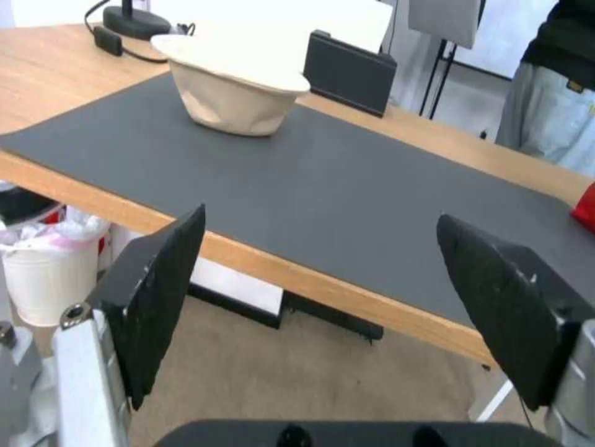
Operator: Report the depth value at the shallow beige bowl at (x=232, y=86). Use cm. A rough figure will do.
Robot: 37 cm
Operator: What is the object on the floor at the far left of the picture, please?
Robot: It is a white bin with a plastic liner in it.
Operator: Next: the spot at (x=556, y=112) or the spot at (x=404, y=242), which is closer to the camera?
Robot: the spot at (x=404, y=242)
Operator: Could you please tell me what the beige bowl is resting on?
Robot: The beige bowl is resting on a dark grey mat on the table.
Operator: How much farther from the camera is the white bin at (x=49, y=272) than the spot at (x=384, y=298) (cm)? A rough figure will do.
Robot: 60 cm
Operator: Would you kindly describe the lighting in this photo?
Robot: Bright, with overexposed areas
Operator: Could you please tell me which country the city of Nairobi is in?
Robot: Kenya
